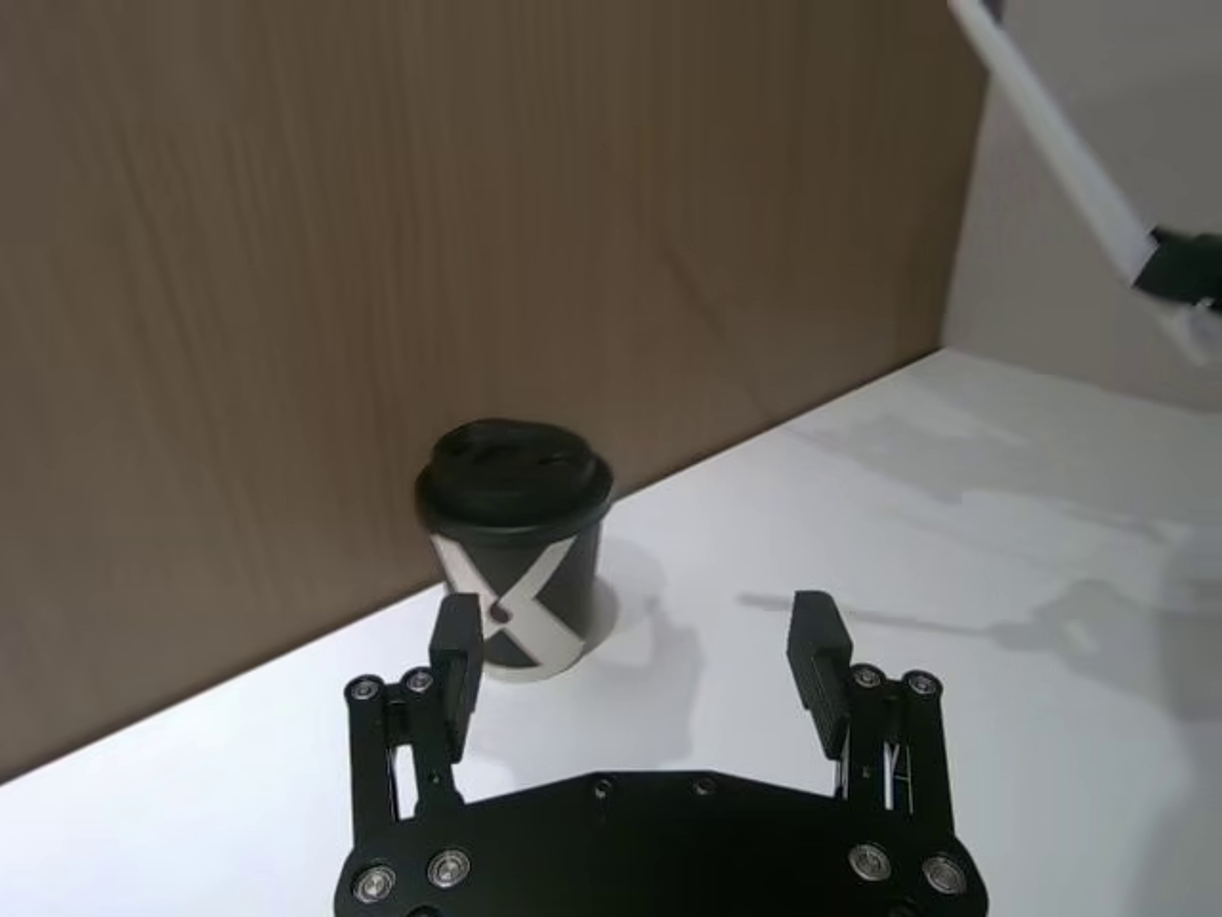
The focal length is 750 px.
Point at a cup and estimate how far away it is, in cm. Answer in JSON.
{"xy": [518, 554], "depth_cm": 32.2}
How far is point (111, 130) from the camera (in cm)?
26.1
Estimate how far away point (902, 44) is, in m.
0.51
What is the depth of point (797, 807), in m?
0.12
